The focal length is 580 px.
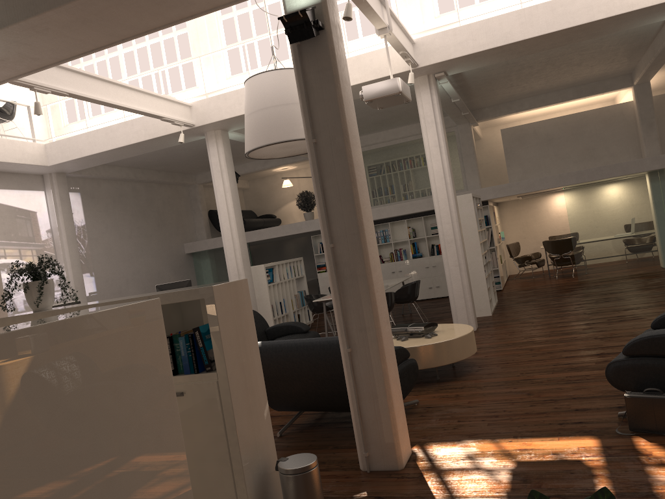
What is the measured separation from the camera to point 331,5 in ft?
17.1

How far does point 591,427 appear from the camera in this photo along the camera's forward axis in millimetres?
5346

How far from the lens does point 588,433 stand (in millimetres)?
5221

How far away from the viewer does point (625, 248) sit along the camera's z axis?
1539cm

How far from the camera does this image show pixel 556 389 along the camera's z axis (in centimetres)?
666

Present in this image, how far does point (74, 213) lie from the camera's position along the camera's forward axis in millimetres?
15161

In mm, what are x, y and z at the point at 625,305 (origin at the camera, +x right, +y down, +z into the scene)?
(5687, 1079, 11194)

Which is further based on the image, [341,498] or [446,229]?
[446,229]

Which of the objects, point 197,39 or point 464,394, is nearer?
point 464,394

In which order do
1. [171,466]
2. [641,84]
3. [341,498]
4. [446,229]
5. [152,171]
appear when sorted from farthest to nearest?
[152,171] → [641,84] → [446,229] → [341,498] → [171,466]

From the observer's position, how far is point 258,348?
4744 millimetres

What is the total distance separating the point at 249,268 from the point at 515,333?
5913 millimetres

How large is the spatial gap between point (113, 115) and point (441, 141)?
805cm

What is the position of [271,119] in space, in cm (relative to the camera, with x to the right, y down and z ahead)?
(-88, -187, 831)

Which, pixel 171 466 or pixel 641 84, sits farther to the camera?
pixel 641 84

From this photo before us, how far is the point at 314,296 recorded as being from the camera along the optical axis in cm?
1397

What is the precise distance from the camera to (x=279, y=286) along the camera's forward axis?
1411 cm

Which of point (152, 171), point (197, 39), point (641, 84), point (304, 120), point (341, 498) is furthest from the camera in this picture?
point (152, 171)

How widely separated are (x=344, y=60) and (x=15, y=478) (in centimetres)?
422

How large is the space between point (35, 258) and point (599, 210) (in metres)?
14.5

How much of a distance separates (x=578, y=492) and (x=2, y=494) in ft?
12.1

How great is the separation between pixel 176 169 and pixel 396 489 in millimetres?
15558

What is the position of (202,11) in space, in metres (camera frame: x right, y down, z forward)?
(-1.51, -2.77, 6.69)
